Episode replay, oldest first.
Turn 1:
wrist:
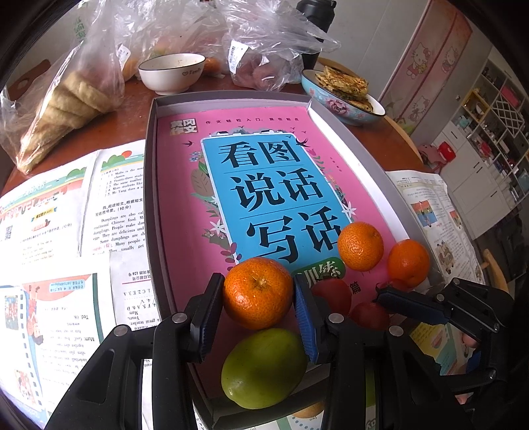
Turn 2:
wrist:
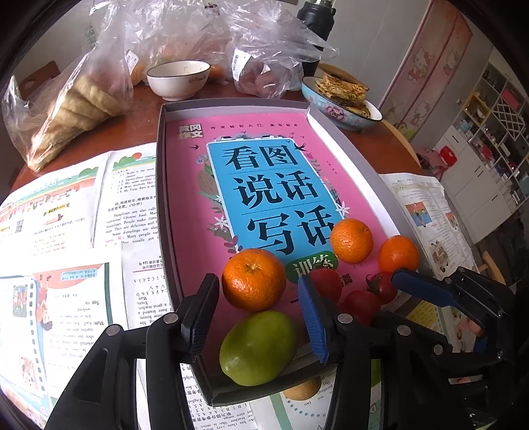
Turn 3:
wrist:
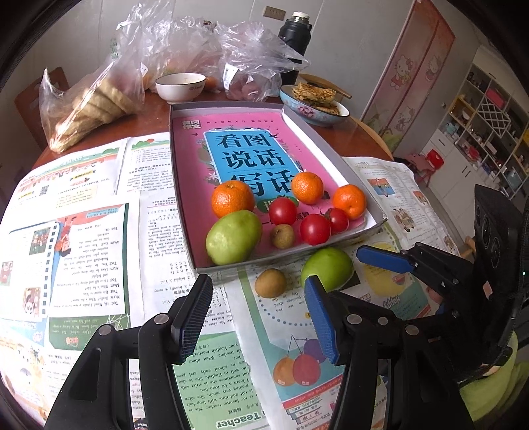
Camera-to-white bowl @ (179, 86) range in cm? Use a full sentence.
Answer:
Relative to the camera, the white bowl @ (179, 86) sits at a depth of 30.8 centimeters.
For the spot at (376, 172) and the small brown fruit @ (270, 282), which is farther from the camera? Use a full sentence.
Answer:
Measured from the camera, the farther of the spot at (376, 172) and the small brown fruit @ (270, 282) is the spot at (376, 172).
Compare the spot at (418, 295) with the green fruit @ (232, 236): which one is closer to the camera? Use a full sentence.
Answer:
Comparing how far the spot at (418, 295) and the green fruit @ (232, 236) are from the camera, the nearer is the green fruit @ (232, 236).
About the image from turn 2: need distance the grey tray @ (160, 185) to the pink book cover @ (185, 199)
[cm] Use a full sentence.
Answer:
From the grey tray @ (160, 185) to the pink book cover @ (185, 199) it is 2.8 centimeters.
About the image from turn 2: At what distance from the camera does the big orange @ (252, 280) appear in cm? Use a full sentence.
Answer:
Looking through the camera, the big orange @ (252, 280) is about 11.2 centimeters away.
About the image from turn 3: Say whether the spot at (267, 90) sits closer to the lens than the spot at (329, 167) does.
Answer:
No.
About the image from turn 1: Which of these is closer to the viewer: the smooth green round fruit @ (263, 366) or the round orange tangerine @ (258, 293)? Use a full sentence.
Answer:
Comparing how far the smooth green round fruit @ (263, 366) and the round orange tangerine @ (258, 293) are from the camera, the nearer is the smooth green round fruit.
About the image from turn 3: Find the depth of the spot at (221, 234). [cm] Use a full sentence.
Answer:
The spot at (221, 234) appears at a camera distance of 15.0 centimeters.
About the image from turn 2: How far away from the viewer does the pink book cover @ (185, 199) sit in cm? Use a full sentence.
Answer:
Relative to the camera, the pink book cover @ (185, 199) sits at a depth of 17.1 centimeters.
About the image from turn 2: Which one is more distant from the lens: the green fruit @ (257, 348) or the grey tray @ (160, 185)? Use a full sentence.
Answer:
Of the green fruit @ (257, 348) and the grey tray @ (160, 185), the one with the larger depth is the grey tray.
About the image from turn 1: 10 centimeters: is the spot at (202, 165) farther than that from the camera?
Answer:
Yes.
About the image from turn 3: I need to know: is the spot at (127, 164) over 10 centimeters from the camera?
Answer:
Yes.
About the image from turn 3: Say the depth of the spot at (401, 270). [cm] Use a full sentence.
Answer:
The spot at (401, 270) is at a depth of 15.4 centimeters.
